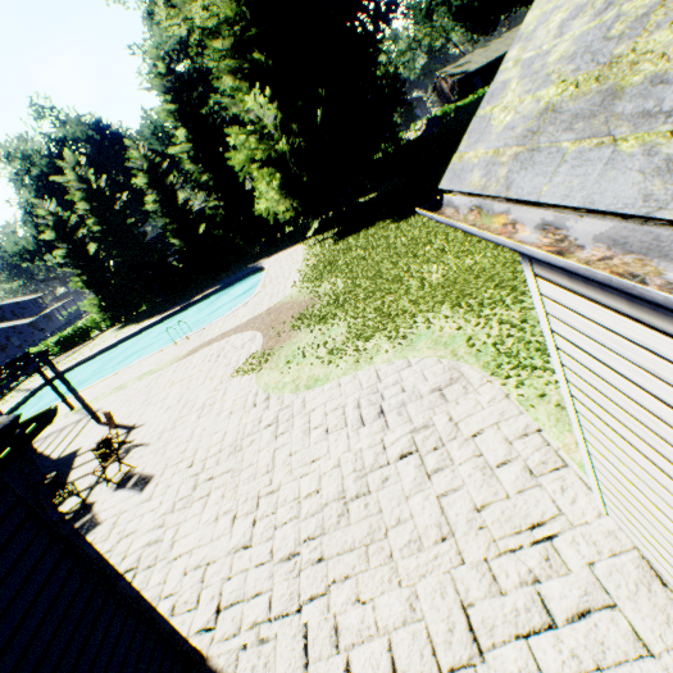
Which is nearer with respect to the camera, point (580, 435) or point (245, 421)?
point (580, 435)

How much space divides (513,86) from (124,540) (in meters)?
8.78

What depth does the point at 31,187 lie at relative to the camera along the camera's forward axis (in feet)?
143

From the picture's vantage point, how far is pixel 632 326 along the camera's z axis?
2304 millimetres

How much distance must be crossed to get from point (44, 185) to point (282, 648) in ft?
181

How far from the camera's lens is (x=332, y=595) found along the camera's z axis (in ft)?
15.2

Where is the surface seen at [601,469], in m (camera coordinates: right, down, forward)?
(2.32, 1.18, 3.75)

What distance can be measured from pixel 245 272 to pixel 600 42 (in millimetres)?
28155

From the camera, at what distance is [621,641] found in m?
3.30

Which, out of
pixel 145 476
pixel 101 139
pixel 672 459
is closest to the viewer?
pixel 672 459

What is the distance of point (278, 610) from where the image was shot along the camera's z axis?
4.76 metres

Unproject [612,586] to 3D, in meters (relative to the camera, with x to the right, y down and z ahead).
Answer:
(2.35, 2.15, 3.64)

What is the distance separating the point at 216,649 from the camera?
184 inches

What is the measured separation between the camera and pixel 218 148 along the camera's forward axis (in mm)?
33344

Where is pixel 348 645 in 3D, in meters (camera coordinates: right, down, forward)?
(0.11, 3.12, 4.10)

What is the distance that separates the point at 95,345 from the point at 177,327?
992 centimetres

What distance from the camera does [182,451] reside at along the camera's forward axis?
9.42 m

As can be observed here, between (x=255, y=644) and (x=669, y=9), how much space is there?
5965 mm

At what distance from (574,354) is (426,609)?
2.88 metres

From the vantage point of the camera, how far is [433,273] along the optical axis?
12.0m

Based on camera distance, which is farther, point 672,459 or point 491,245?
point 491,245

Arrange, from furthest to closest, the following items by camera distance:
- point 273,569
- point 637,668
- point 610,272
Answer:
point 273,569 > point 637,668 > point 610,272

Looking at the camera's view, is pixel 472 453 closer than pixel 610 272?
No
